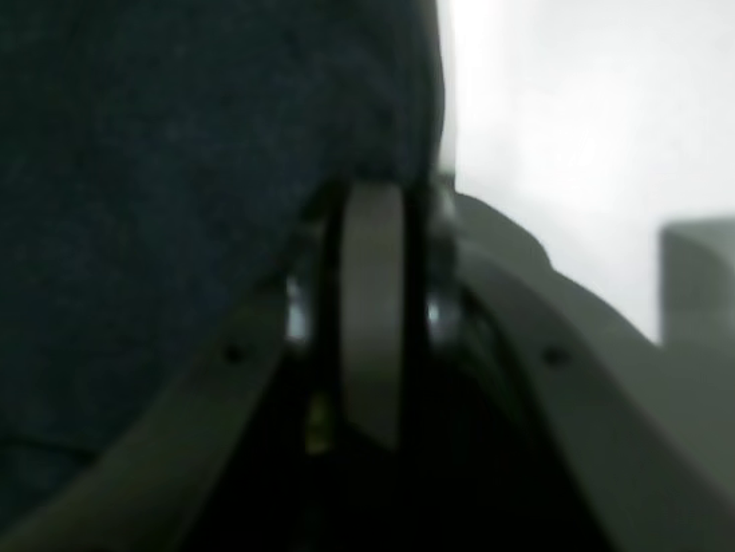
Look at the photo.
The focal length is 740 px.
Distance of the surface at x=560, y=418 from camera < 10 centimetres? yes
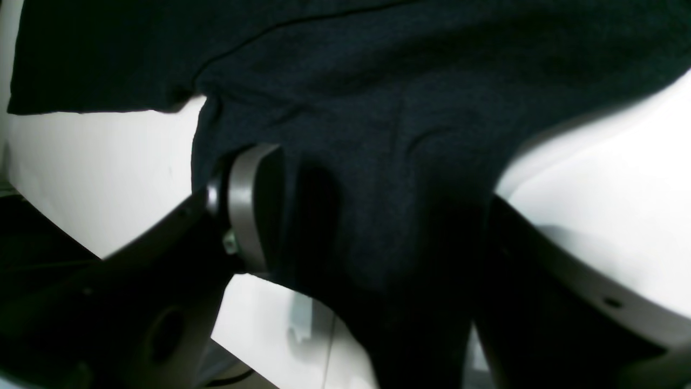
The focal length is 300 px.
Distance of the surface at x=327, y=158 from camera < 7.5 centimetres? no
